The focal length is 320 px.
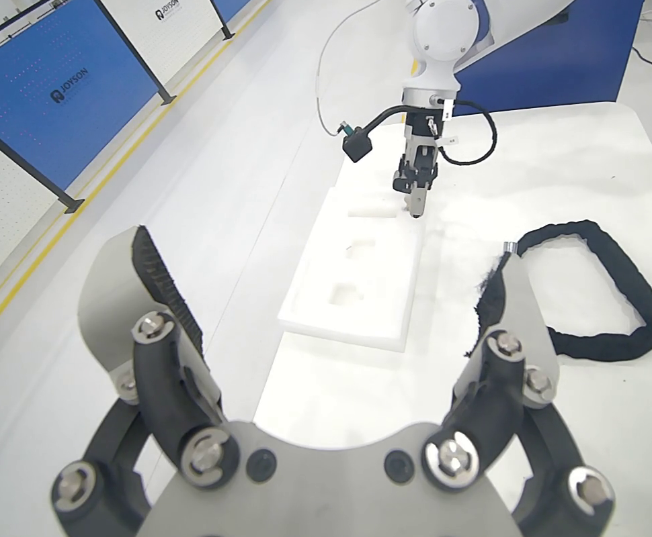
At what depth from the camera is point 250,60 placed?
3.078 meters

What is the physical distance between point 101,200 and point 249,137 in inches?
49.42

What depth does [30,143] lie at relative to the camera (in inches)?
86.76

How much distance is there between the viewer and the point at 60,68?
2279 mm

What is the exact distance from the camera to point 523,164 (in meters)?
0.585

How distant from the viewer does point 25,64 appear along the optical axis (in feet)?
6.800

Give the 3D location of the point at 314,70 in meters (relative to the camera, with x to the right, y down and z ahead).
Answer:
(-0.094, -1.616, 2.484)

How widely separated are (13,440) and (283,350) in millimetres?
1725

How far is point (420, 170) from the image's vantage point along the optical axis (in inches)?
18.02

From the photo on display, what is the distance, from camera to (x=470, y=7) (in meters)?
0.334

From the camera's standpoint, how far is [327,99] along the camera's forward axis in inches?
85.43

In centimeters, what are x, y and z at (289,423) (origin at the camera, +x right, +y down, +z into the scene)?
(-5.2, 21.8, 47.2)

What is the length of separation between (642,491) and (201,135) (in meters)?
2.826

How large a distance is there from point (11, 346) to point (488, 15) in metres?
2.572

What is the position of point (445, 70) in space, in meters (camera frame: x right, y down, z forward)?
(0.154, -0.253, 0.383)

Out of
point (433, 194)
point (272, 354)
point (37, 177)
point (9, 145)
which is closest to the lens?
point (433, 194)

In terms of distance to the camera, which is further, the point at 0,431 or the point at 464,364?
the point at 0,431

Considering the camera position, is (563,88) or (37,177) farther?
(37,177)

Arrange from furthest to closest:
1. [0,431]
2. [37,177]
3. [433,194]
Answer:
[37,177]
[0,431]
[433,194]

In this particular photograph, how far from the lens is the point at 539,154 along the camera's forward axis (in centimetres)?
58.5

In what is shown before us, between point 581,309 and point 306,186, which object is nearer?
point 581,309

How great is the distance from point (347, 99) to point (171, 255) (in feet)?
4.917

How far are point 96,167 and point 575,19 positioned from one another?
10.899 feet
